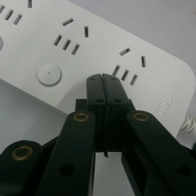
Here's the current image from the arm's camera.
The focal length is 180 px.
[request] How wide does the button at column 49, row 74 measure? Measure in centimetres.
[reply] Just about 1.4 centimetres.
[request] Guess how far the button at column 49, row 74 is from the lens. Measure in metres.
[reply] I'd say 0.108 metres.
